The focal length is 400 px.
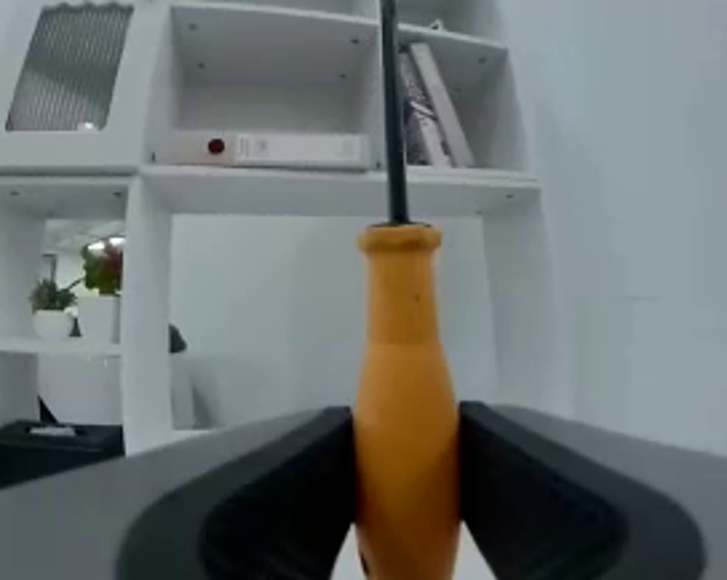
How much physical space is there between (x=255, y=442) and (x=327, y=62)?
798 millimetres

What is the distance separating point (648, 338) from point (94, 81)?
1.127m

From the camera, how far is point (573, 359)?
0.844m

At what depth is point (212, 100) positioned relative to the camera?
743 mm

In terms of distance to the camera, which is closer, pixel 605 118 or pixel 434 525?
pixel 434 525

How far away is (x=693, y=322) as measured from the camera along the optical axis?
0.695 m

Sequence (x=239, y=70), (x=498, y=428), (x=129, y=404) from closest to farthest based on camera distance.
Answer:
(x=498, y=428), (x=129, y=404), (x=239, y=70)

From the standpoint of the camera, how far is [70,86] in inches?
19.29

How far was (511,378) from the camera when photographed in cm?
80.6

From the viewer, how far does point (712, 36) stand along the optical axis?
607mm

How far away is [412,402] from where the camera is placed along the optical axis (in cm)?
10.3

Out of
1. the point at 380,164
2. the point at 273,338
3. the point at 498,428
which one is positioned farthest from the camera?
the point at 273,338

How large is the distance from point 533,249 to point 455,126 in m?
0.273

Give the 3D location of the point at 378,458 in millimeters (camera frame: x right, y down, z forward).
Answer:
(3, 44, 104)

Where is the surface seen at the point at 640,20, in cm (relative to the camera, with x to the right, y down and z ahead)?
(67.2, -63.6, 70.1)

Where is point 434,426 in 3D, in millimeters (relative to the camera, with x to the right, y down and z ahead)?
(18, 36, 103)

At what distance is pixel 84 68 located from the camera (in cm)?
49.3

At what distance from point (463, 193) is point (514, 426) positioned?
0.639m

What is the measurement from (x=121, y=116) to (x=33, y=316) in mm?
322

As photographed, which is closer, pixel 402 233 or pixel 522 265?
pixel 402 233

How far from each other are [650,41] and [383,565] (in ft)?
3.633

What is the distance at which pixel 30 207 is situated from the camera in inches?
21.80
